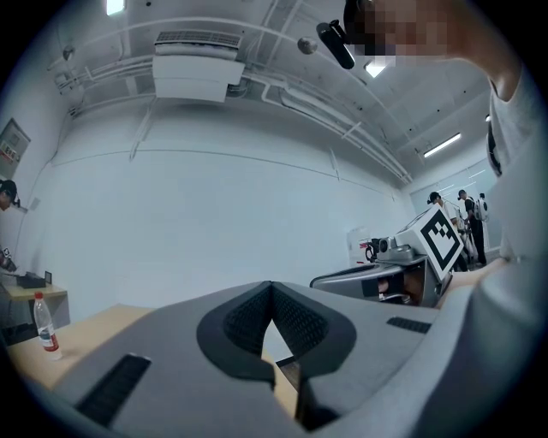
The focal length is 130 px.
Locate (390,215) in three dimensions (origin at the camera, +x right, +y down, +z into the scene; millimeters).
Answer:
(2808, -77, 2517)

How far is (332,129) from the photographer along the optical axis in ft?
5.48

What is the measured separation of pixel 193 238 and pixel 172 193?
44.4cm

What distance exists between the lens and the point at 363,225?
6.148 feet

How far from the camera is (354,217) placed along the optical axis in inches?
71.77

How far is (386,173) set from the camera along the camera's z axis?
327.1 centimetres

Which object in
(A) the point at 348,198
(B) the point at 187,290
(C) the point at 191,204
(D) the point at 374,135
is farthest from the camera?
(D) the point at 374,135

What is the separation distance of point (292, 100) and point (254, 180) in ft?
3.73

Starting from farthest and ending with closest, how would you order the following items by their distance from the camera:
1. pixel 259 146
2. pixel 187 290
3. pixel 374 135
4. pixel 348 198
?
pixel 374 135 → pixel 348 198 → pixel 259 146 → pixel 187 290

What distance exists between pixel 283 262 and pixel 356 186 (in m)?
1.97

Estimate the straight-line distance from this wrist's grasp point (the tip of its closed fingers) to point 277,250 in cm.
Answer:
111.3

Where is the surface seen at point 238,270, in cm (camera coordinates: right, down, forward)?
(-29.4, 43.6, 101.0)

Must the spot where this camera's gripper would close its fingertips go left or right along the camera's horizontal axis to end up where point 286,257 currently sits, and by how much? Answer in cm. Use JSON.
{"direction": "right", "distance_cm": 11.2}

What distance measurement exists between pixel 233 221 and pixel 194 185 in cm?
49.2

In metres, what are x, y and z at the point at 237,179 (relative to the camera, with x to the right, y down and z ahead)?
(-0.359, -0.389, 1.226)

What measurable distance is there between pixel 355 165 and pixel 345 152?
1.134 ft

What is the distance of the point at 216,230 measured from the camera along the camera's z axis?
1.03 metres

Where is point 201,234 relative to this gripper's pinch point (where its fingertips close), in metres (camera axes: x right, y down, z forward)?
(-0.598, 0.082, 0.864)

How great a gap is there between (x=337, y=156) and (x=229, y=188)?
6.764 ft

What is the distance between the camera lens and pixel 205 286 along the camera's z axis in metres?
0.88

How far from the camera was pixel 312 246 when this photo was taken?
1.36 metres

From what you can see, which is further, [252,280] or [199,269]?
[252,280]

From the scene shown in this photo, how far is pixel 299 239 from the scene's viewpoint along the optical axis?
1319 mm

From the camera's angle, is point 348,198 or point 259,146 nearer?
point 259,146

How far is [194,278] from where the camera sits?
864mm

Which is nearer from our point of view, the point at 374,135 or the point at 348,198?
the point at 348,198

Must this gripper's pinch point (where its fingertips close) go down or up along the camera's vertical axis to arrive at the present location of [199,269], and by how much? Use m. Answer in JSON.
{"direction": "down", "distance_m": 0.353}
